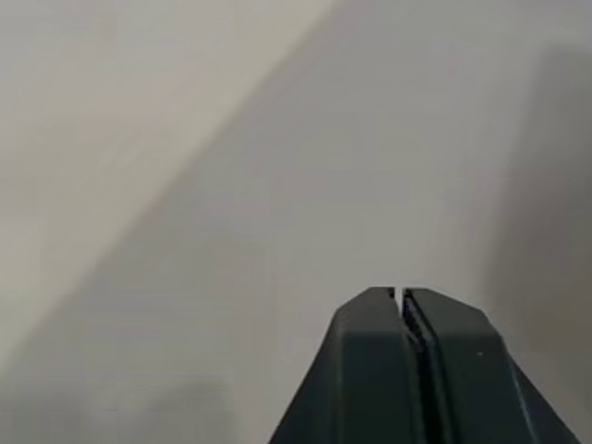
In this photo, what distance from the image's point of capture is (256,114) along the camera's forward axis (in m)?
0.281

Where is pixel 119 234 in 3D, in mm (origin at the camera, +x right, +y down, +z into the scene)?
(-57, 4, 238)

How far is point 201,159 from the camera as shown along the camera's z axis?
263mm

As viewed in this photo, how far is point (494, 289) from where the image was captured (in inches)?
8.35

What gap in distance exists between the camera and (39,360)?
0.202 meters

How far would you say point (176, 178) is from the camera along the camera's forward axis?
257mm

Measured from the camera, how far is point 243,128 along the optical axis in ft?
0.902

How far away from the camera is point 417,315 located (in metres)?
0.081

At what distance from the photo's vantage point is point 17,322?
8.34 inches

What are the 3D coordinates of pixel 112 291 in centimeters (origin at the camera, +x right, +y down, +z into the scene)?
(-5.5, 2.1, 22.0)

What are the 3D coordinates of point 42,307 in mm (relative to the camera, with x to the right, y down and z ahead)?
(-74, 25, 216)

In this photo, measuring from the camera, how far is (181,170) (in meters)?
0.259
